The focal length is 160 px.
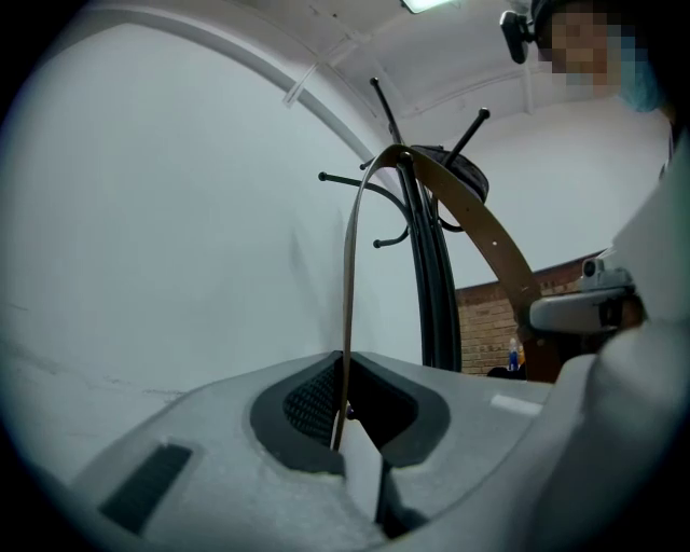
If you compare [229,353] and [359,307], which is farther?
[359,307]

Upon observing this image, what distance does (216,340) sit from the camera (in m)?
0.224

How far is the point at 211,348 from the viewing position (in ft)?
0.705

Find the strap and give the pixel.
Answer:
(347, 281)

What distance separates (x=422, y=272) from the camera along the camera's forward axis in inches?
9.43

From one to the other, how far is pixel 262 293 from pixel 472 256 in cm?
148.5

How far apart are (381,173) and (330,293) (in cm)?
93.2

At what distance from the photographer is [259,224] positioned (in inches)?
13.05

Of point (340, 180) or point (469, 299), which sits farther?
point (469, 299)

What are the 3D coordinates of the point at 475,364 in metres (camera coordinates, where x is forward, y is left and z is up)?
(0.975, -1.011, -0.702)

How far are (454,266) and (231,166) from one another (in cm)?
149.5

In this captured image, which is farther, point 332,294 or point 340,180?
point 332,294

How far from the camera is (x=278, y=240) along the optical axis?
1.187 feet

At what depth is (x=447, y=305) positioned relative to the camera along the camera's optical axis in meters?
0.208

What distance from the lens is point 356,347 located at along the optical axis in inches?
18.72

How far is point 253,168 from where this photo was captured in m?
0.338

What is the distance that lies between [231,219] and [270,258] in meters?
0.116

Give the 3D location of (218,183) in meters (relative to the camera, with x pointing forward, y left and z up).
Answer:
(0.268, 0.273, 0.196)
